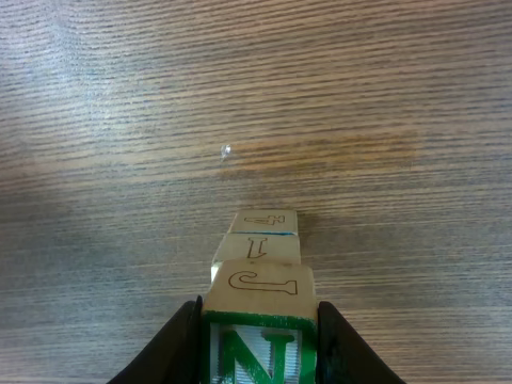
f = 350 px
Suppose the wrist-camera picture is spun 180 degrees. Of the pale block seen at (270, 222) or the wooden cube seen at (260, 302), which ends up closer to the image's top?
the wooden cube
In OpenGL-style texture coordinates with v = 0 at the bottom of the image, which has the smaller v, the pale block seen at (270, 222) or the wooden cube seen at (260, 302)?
the wooden cube
